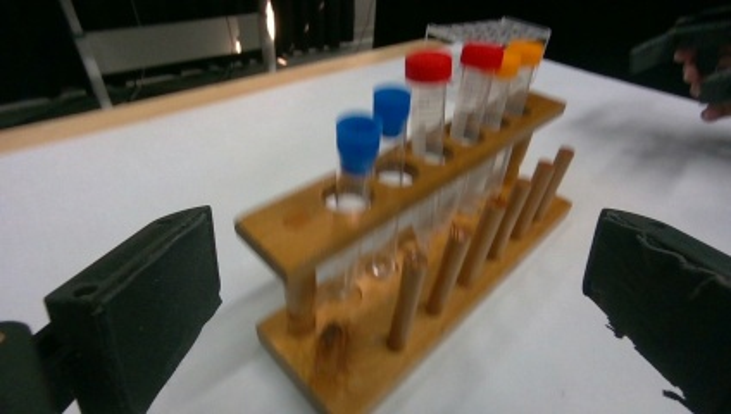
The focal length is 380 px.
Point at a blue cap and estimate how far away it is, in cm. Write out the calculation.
Pixel: (359, 128)
Edges: (359, 114), (359, 173)
Apparent size = 173 - 114 = 59 px
Physical size ≈ 2.3 cm
Distance from the camera = focal length × physical size / apparent size = 380 × 2.3 / 59 = 14.8 cm
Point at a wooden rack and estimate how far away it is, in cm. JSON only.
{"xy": [323, 337], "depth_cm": 18.2}
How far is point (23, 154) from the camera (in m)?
0.318
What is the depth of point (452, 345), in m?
0.203
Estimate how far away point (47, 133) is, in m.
0.386
